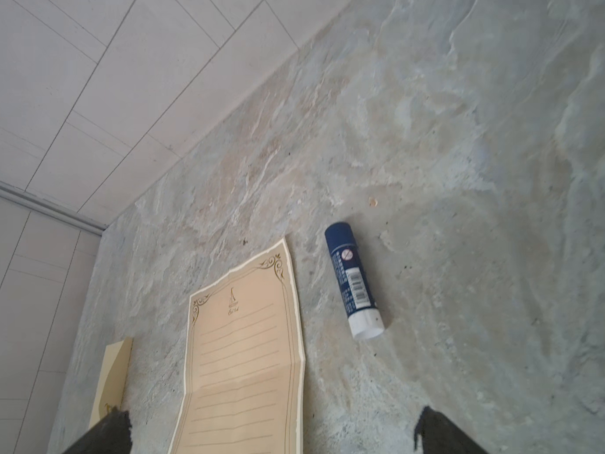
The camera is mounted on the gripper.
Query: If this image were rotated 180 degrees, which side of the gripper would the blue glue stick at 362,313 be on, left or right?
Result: left
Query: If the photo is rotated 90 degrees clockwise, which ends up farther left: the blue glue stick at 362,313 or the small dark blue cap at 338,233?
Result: the blue glue stick
